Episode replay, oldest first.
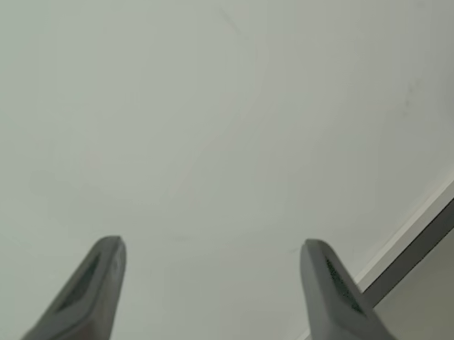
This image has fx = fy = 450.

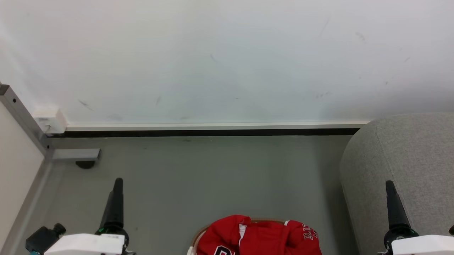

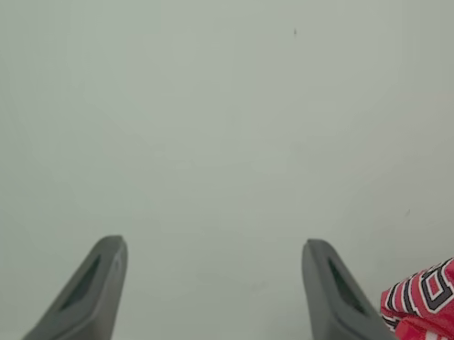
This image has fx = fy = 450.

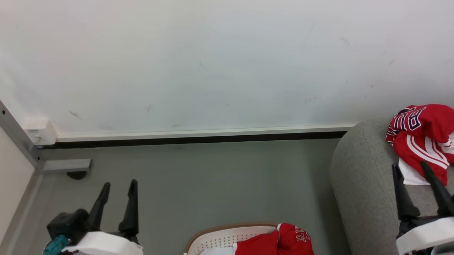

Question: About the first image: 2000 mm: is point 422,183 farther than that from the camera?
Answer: No

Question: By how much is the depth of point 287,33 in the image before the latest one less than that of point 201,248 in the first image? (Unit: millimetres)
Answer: 142

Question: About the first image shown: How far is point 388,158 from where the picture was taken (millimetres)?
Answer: 675

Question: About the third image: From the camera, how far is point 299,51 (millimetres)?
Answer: 596

